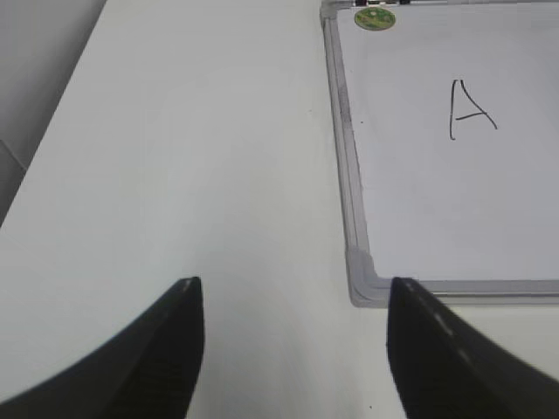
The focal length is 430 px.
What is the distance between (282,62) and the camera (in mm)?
548

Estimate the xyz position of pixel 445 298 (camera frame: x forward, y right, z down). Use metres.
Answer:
(0.350, 0.135, 0.083)

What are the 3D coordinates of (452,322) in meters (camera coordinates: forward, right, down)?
(0.092, 0.037, 0.027)

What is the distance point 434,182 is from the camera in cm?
42.2

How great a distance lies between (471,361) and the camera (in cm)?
7.7

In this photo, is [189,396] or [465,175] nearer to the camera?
[189,396]

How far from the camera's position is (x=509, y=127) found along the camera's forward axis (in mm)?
463

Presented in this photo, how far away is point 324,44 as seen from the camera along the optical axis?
1.862ft

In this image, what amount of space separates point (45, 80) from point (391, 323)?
553 millimetres

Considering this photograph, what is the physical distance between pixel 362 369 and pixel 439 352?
259 millimetres

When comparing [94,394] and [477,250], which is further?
[477,250]

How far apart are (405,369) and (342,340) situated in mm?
242

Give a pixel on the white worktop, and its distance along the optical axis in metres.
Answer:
[191,157], 0.455 metres

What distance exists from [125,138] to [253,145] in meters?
0.14

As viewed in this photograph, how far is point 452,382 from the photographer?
0.08 m

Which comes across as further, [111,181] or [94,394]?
[111,181]

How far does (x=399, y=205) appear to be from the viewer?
1.336 ft

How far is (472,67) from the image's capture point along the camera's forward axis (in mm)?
525
